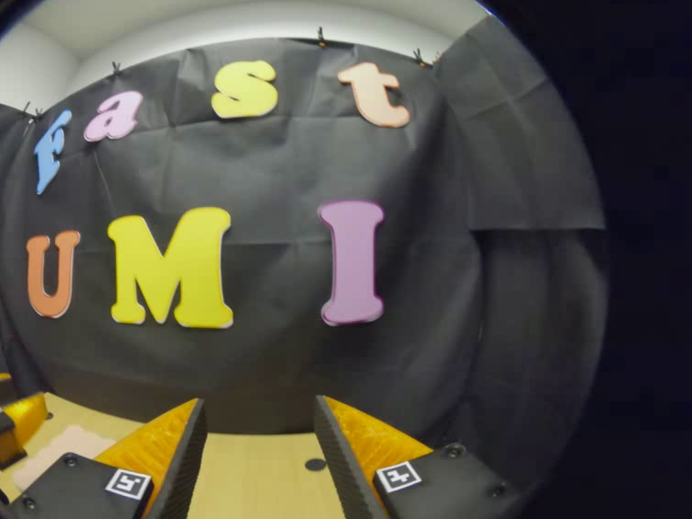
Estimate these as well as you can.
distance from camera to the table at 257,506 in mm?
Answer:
415
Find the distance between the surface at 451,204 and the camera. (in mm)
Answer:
880
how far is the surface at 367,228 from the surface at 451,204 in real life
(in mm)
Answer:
323
